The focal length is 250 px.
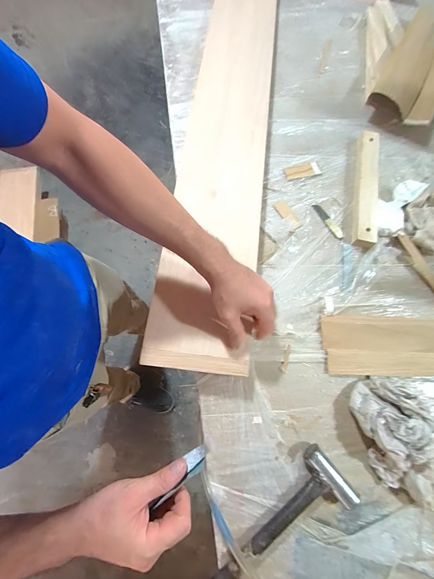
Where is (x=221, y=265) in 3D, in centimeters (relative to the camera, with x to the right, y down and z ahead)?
(0.7, -3.3, 35.3)

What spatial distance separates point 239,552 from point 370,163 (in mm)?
718

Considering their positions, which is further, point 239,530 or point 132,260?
point 132,260

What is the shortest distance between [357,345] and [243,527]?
339 mm

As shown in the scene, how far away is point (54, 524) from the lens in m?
0.265

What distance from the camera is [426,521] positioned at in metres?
0.380

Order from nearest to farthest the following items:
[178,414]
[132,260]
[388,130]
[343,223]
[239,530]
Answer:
[239,530] < [343,223] < [388,130] < [178,414] < [132,260]

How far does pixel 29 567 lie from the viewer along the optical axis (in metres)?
0.252

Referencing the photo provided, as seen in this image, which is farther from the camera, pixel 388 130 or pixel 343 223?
pixel 388 130

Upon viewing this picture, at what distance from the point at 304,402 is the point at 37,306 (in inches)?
16.40

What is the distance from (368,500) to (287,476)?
0.427 ft

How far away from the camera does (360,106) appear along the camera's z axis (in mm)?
604

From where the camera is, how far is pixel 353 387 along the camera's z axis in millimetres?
431

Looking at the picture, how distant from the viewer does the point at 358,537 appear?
372 mm

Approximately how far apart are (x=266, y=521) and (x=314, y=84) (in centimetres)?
90.2

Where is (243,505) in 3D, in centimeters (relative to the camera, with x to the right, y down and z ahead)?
(4.0, 32.8, 38.4)

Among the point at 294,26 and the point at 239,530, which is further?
the point at 294,26

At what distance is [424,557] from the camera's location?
364mm

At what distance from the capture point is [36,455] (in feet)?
3.337

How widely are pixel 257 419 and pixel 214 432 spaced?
0.074 m

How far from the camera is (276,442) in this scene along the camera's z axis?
0.408 m

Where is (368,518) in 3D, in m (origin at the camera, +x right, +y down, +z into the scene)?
(0.229, 0.347, 0.382)

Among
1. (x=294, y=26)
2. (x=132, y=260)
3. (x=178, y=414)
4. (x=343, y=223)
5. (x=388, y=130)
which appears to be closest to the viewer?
(x=343, y=223)
